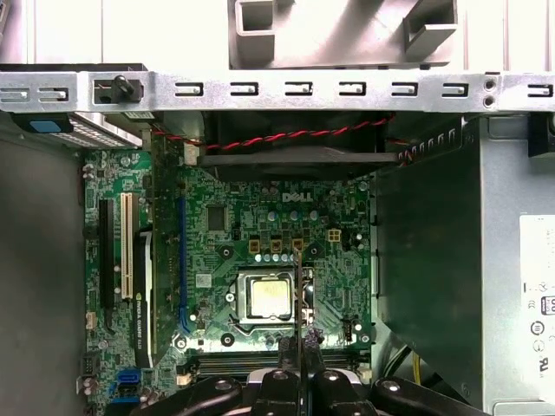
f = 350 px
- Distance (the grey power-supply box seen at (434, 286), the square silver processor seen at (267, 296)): 13.5 centimetres
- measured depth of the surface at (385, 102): 14.1 centimetres
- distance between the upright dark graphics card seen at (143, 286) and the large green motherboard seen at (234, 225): 9.5 centimetres
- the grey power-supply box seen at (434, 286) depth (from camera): 20.4 centimetres
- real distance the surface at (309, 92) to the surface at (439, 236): 11.7 centimetres
